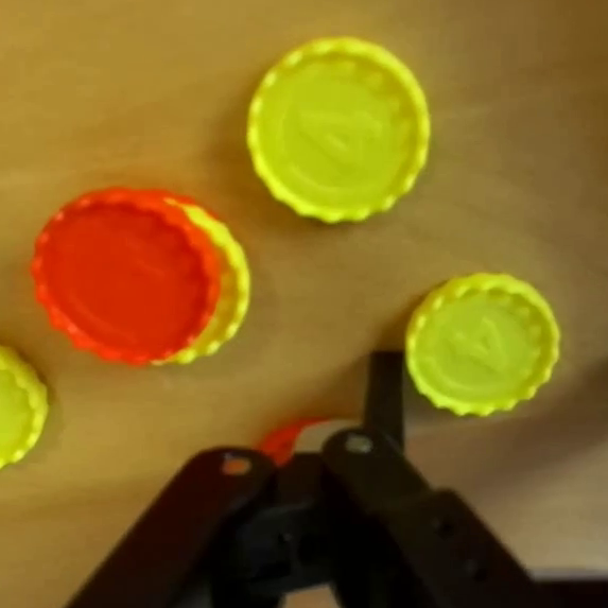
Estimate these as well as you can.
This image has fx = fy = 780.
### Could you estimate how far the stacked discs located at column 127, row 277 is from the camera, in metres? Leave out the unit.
0.137

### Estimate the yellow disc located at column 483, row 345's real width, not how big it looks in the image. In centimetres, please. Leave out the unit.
3.2

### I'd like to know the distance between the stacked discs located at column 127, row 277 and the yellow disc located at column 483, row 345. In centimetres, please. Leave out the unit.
7.0

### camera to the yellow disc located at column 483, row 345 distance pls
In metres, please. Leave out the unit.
0.160

